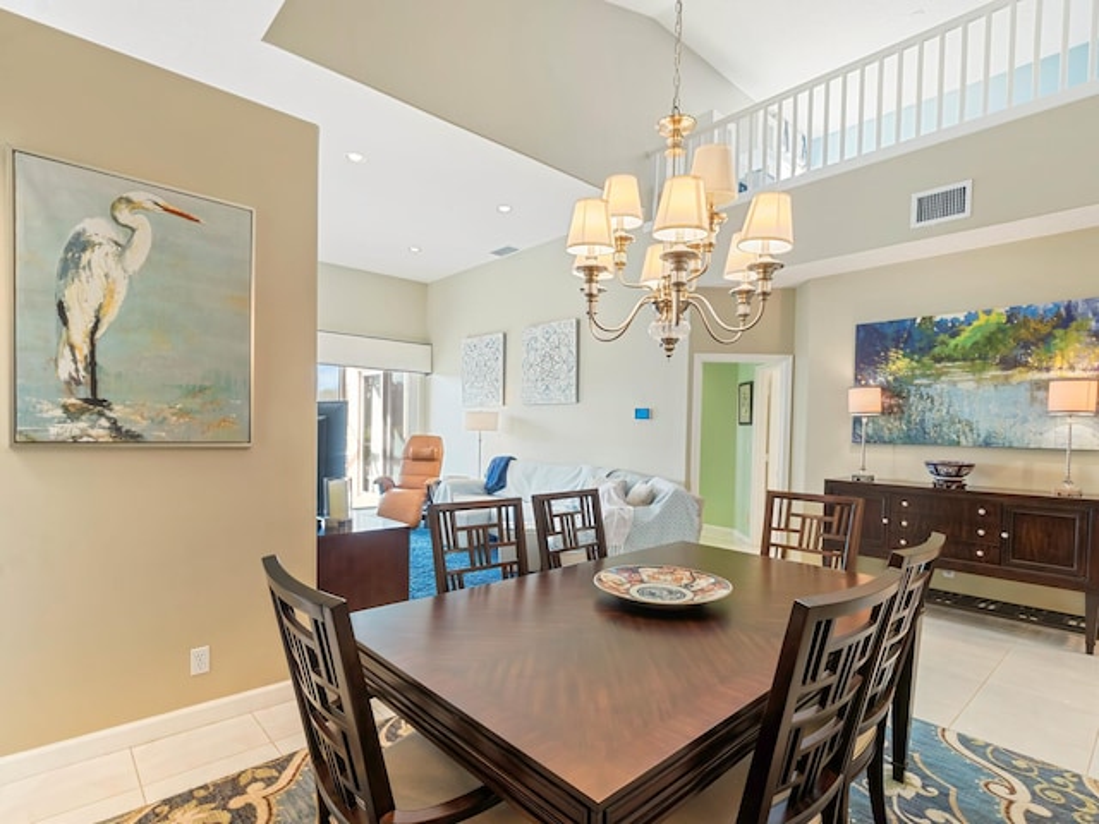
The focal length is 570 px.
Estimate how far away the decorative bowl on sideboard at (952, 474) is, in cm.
385.9
